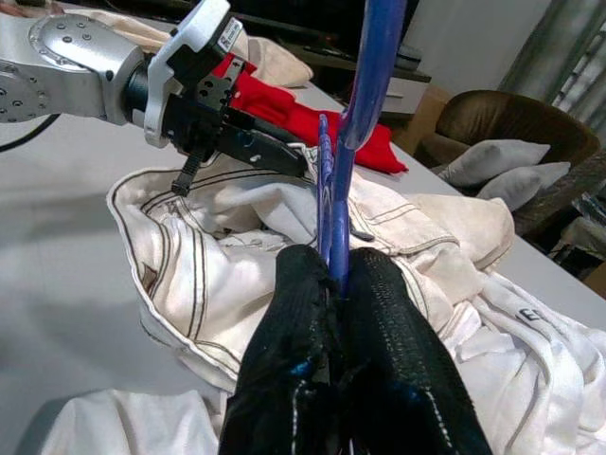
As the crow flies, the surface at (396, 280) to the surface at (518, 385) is 20.6 centimeters.
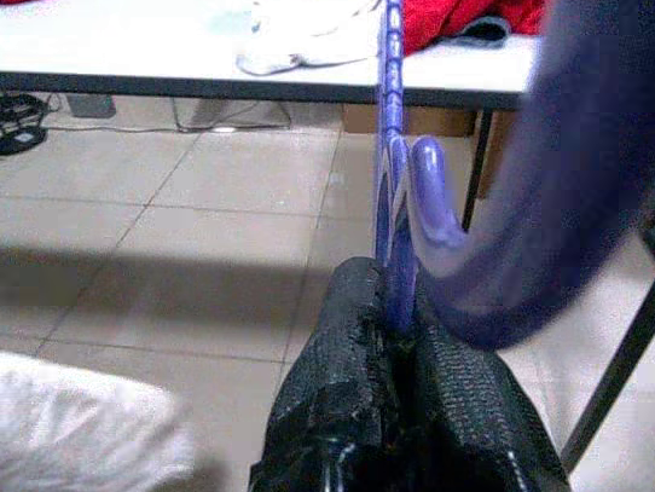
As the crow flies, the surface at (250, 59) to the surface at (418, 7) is 18.0 centimeters.
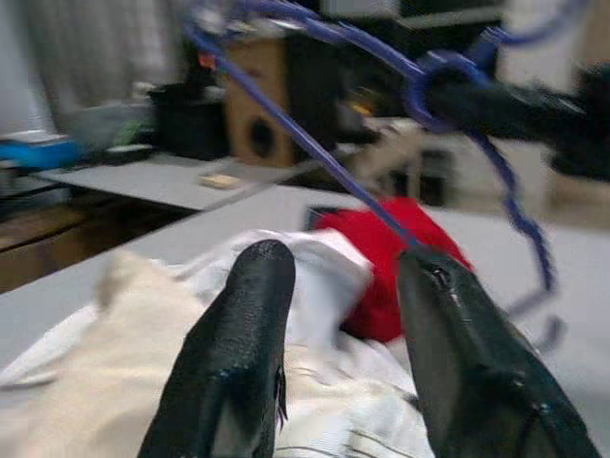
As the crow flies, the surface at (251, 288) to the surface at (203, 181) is 90.2 centimeters.
